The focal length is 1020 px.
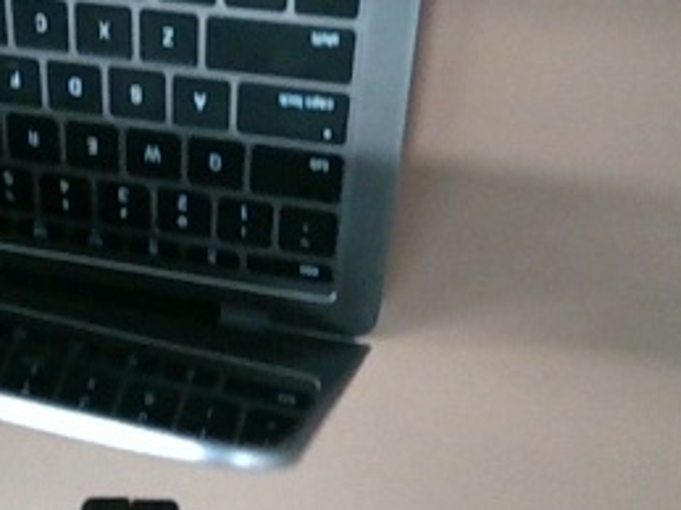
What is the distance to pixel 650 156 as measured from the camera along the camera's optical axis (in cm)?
28.4

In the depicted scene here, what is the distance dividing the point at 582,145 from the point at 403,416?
0.11 metres

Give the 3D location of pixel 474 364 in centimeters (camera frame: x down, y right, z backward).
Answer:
(3.3, 4.0, -32.7)

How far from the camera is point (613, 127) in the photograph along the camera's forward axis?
11.08 inches

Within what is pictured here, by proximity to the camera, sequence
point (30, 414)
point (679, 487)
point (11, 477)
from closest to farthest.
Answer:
point (30, 414) < point (679, 487) < point (11, 477)

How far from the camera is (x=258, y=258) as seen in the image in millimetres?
309

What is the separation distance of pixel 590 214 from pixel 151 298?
0.14 meters

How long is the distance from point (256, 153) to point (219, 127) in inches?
0.51

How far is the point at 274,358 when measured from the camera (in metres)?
0.31

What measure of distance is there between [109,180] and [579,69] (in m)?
0.14

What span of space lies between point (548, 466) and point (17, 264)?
18.4cm

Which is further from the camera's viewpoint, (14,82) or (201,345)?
(201,345)

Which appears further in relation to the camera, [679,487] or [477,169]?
[679,487]

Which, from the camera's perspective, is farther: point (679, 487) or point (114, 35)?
point (679, 487)

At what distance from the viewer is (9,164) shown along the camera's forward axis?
30.4cm

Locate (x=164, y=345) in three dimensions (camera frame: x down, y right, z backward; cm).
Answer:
(2.7, -5.4, -30.5)

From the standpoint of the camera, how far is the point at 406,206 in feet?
0.99

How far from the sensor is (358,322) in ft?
1.04

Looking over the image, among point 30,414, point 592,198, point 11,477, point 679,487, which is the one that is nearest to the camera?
point 30,414

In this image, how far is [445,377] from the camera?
331 mm

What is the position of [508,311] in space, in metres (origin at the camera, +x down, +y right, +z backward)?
(0.016, 0.049, -0.315)

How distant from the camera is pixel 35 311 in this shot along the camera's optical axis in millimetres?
310
